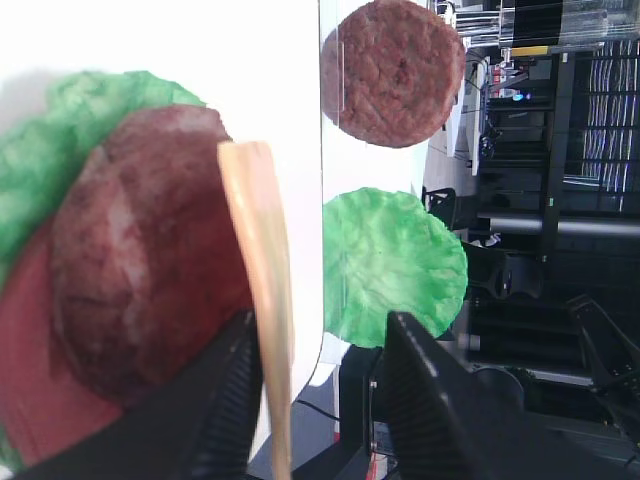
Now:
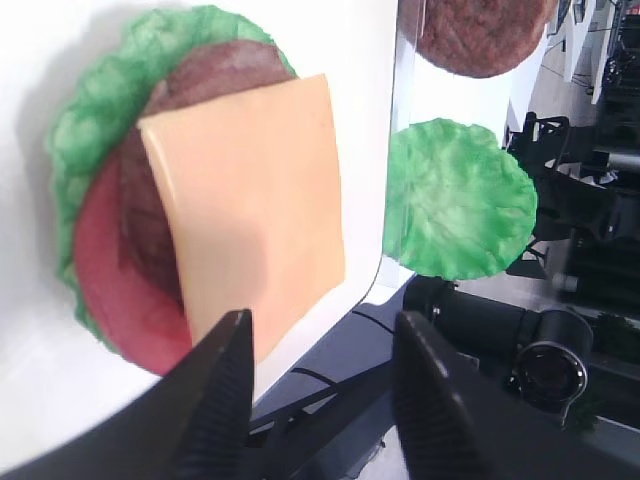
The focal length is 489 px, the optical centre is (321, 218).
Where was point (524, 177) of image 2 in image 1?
[452, 238]
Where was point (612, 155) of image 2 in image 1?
[493, 220]
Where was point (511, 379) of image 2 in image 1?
hidden
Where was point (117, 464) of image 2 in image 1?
on the gripper
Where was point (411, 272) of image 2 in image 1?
[348, 346]
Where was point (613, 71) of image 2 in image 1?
[486, 146]
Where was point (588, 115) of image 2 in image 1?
[470, 185]
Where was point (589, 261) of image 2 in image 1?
[490, 319]
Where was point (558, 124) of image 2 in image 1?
[445, 195]
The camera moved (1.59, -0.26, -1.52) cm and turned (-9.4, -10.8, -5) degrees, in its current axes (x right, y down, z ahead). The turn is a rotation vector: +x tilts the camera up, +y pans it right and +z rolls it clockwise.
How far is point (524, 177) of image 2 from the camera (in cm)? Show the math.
Match in image 1: (452, 238)
Lens distortion: small
Corrected for the turn = (452, 238) rotated by (9.4, 10.8, 5) degrees = (560, 172)
Shift in x = 560 - 524 = 36 px
Pixels from centre = 560 - 321 = 239 px
Depth = (focal length × move right - pixels from centre × move ahead) / shift = (489 × 1.59 - 239 × (-1.52)) / 36 = (777.51 - (-363.28)) / 36 = 1140.79 / 36 = 31.7 cm
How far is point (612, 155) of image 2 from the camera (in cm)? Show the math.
Match in image 1: (493, 220)
Lens distortion: small
Corrected for the turn = (493, 220) rotated by (9.4, 10.8, 5) degrees = (611, 156)
Shift in x = 611 - 612 = -1 px, too small to triangulate
Estimated depth ≈ 541.3 cm
